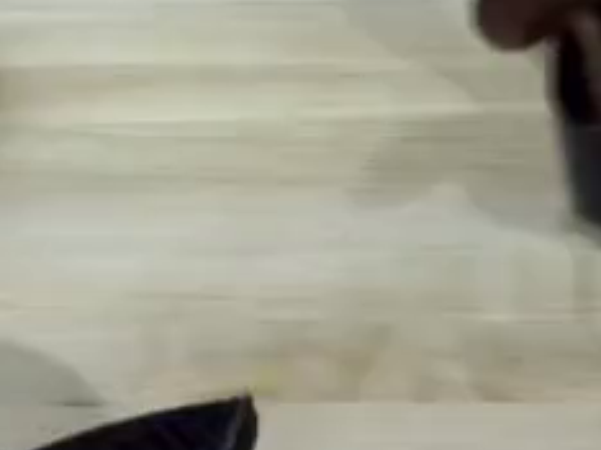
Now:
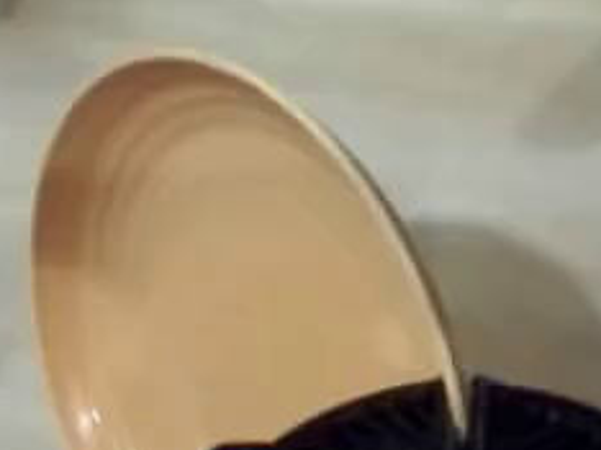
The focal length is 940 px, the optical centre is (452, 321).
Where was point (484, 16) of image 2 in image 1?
[308, 117]
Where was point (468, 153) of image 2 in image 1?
[310, 219]
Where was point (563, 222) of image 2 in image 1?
[398, 260]
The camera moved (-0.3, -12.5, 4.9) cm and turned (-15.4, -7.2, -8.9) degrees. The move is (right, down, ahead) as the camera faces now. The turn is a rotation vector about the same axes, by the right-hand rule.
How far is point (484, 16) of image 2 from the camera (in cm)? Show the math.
Match in image 1: (308, 117)
Lens distortion: small
Corrected for the turn = (308, 117) rotated by (15.4, 7.2, 8.9) degrees = (476, -180)
Shift in y = -180 - 16 = -196 px
Pixels from centre = -180 - 321 = -501 px
Depth = (focal length * move down - pixels from centre * move ahead) / shift = (940 * (-12.5) - (-501) * 4.9) / (-196) = (-11750 - (-2454.9)) / (-196) = -9295.1 / (-196) = 47.4 cm
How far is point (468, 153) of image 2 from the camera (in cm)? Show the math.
Match in image 1: (310, 219)
Lens distortion: small
Corrected for the turn = (310, 219) rotated by (15.4, 7.2, 8.9) degrees = (463, -61)
Shift in y = -61 - 153 = -214 px
Pixels from centre = -61 - 321 = -382 px
Depth = (focal length * move down - pixels from centre * move ahead) / shift = (940 * (-12.5) - (-382) * 4.9) / (-214) = (-11750 - (-1871.8)) / (-214) = -9878.2 / (-214) = 46.2 cm
